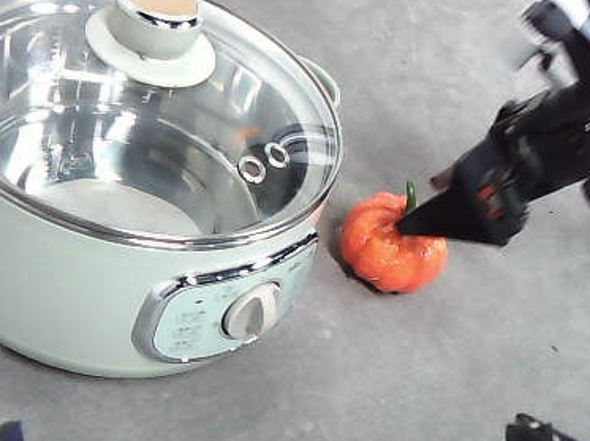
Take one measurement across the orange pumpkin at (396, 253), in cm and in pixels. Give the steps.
Actual size ≈ 8.1 cm
Edge pixels: (364, 199), (418, 289)
Size in pixels = √((418 - 364)² + (289 - 199)²) = 105 px
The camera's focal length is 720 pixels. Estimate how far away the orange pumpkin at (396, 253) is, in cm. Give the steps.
Distance = focal length · actual size / size in pixels = 720 · 8.1 / 105 = 55.5 cm
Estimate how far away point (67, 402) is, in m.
0.428
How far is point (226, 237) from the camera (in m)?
0.356
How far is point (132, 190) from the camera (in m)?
0.541
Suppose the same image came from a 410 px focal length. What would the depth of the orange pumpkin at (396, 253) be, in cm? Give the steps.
Distance = focal length · actual size / size in pixels = 410 · 8.1 / 105 = 31.6 cm
